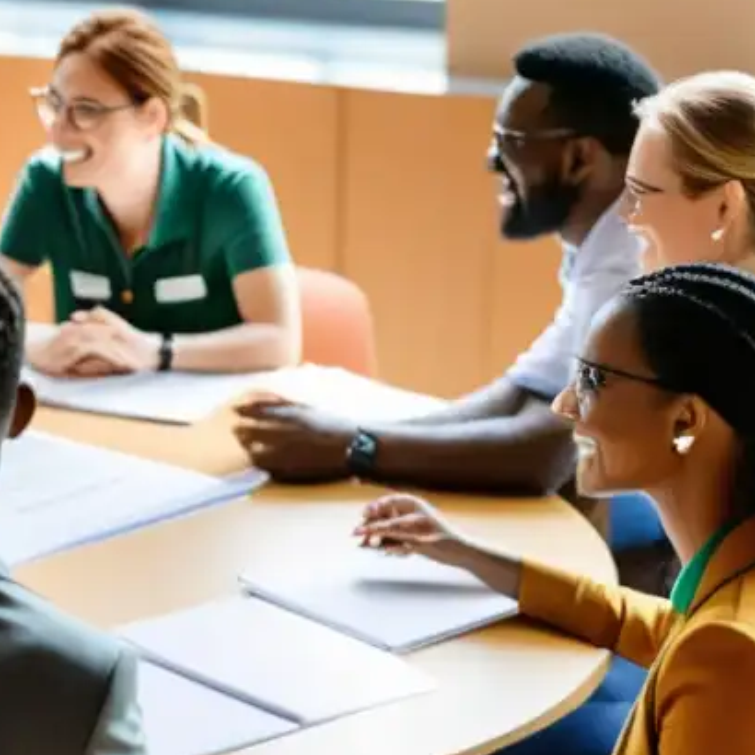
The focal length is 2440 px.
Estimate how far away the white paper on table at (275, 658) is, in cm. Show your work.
Opposite edges: (122, 627), (429, 686)
Physical size ≈ 33.7 cm
Size in pixels = √((429 − 122)² + (686 − 627)²) = 313 px
Distance = focal length × physical size ÷ size in pixels = 2440 × 33.7 ÷ 313 = 262.7 cm
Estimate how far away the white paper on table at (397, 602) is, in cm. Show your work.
Opposite edges: (243, 578), (517, 610)
Physical size ≈ 32.0 cm
Size in pixels = √((517 − 243)² + (610 − 578)²) = 276 px
Distance = focal length × physical size ÷ size in pixels = 2440 × 32.0 ÷ 276 = 282.9 cm
